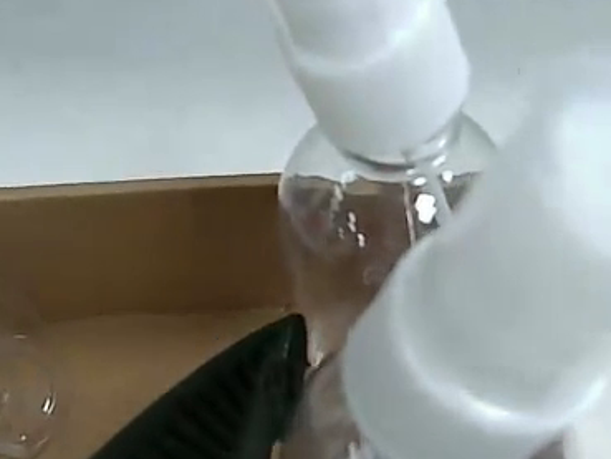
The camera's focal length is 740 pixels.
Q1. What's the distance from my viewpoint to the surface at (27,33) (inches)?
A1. 12.8 inches

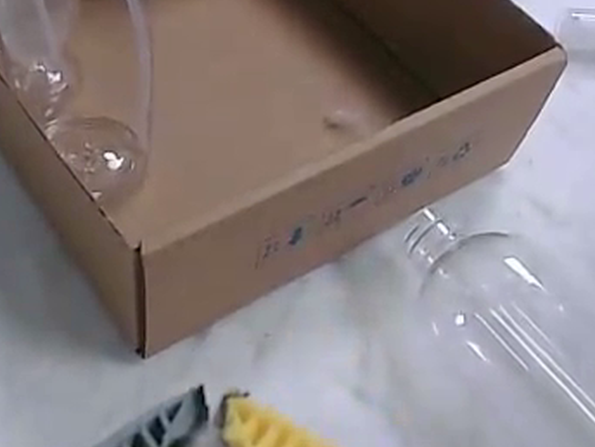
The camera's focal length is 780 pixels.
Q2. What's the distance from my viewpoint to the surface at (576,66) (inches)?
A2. 13.5 inches

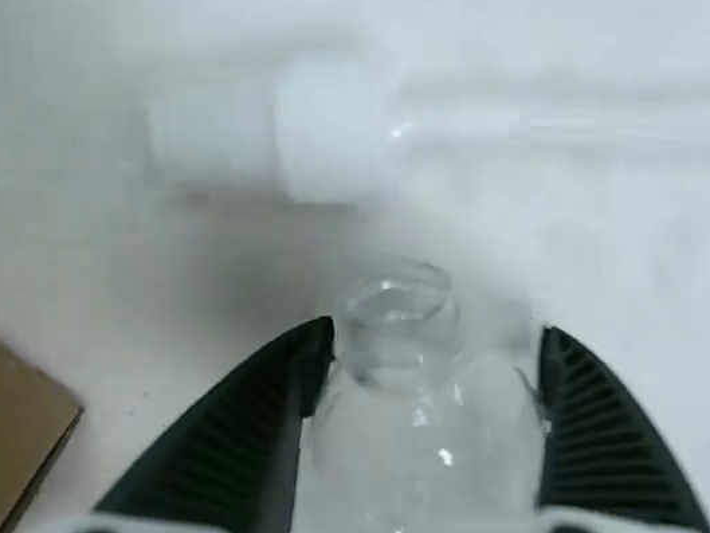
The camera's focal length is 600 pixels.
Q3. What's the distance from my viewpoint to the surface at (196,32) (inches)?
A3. 4.4 inches

